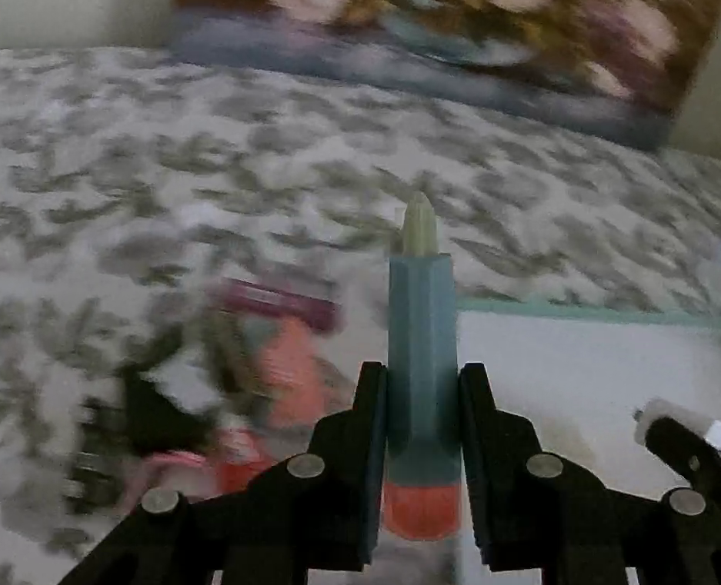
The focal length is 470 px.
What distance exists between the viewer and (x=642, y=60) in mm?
402

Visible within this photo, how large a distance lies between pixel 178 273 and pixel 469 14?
36.1 cm

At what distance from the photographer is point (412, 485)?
11.5 centimetres

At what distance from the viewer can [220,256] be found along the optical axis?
0.34 metres

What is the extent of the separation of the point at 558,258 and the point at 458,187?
0.353ft

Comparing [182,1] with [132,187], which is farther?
[182,1]

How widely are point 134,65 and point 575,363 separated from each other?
542 mm

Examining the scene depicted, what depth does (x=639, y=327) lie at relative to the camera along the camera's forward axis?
32.5 centimetres

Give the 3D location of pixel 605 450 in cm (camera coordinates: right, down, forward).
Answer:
(16.4, 11.2, 28.2)

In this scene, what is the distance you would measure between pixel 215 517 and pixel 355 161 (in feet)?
1.20

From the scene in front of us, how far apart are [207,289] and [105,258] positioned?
89mm

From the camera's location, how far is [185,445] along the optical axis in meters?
0.25

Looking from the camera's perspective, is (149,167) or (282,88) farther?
(282,88)

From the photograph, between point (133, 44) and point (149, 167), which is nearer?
point (149, 167)

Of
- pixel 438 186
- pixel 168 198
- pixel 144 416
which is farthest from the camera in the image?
pixel 438 186

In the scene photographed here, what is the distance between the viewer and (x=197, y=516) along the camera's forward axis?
0.07 metres

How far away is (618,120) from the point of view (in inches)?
18.16

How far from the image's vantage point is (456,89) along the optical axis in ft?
1.53

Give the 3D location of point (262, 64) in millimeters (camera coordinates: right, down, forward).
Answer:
(-113, -243, 466)

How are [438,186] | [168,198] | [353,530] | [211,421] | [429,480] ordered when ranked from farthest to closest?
[438,186] → [168,198] → [211,421] → [429,480] → [353,530]

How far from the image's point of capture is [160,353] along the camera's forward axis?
0.24 m

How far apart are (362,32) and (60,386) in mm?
417

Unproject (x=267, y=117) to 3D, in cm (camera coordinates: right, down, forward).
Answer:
(-9.2, -16.5, 42.5)
